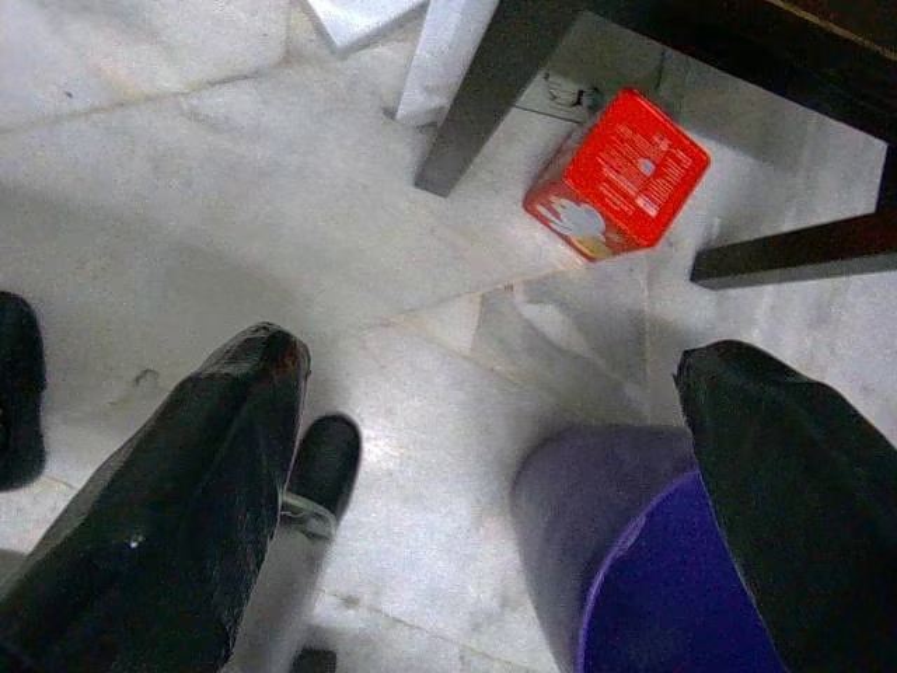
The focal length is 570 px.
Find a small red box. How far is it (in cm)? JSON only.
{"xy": [611, 189], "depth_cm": 52.1}
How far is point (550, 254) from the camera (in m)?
0.646
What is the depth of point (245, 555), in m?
0.075
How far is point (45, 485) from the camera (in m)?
0.553
